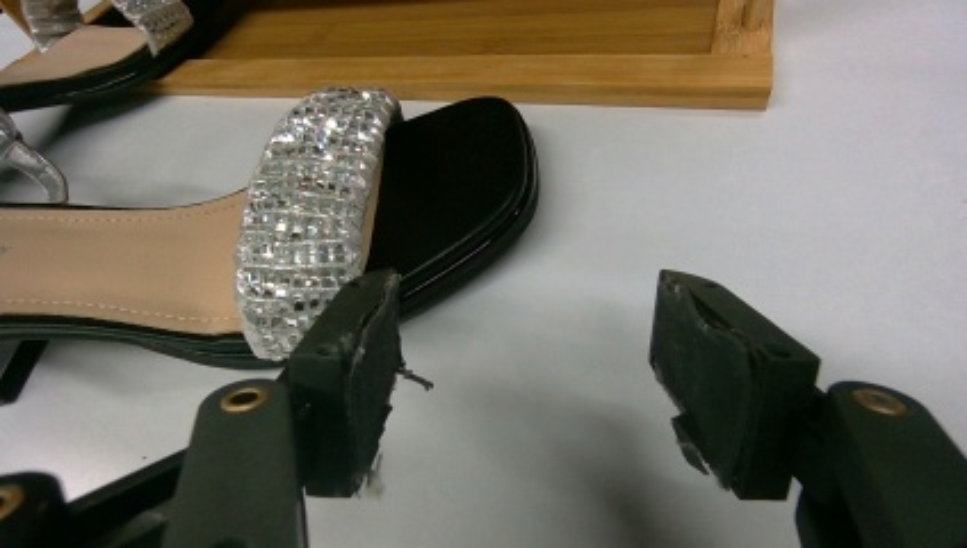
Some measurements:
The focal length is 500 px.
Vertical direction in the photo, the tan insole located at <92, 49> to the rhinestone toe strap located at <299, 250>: down.
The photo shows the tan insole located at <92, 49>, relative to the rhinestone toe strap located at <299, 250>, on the left.
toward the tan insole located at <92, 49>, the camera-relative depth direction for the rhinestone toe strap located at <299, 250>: farther
